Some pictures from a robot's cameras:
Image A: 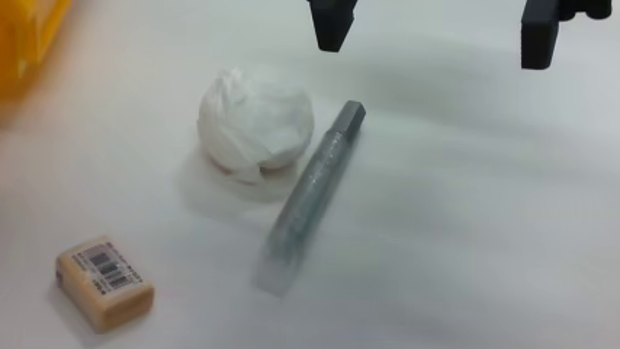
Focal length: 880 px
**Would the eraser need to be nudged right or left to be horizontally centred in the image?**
right

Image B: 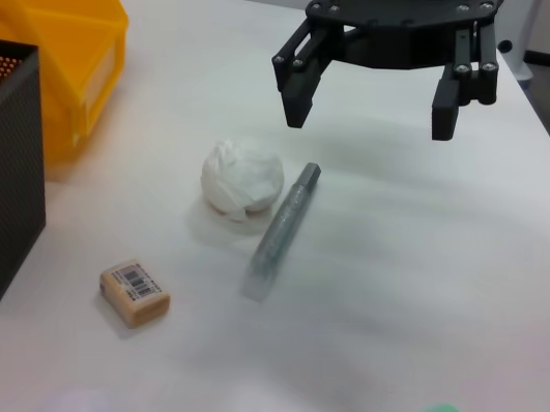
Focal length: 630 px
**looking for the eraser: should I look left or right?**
left

